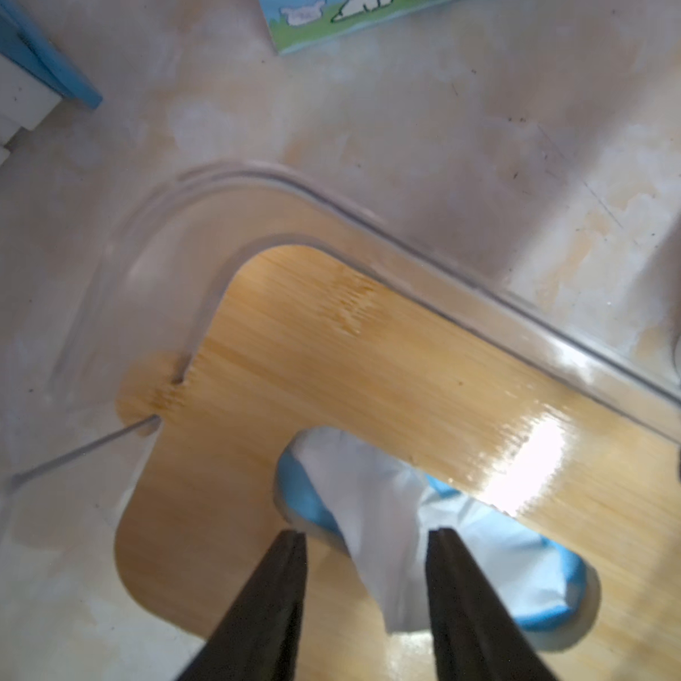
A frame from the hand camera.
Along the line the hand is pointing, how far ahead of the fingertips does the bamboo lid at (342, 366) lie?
Roughly 2.5 centimetres ahead of the tips.
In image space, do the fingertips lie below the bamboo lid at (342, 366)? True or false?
True.
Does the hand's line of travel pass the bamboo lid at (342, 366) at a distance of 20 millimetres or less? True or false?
False
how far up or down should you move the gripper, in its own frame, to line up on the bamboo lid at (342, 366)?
You'd move 3.6 centimetres up.
